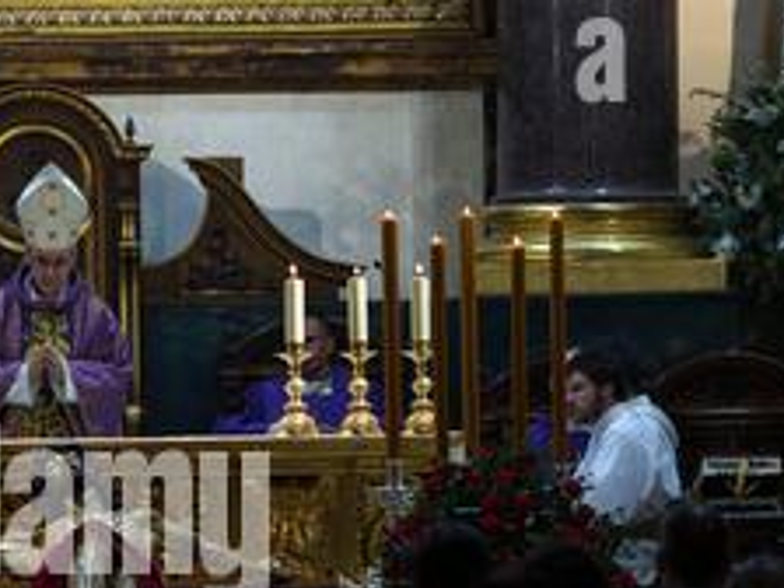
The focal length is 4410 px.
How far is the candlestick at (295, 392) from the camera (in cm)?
1765.6
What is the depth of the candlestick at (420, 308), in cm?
1718.8
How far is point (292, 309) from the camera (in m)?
17.156
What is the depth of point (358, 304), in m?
17.016
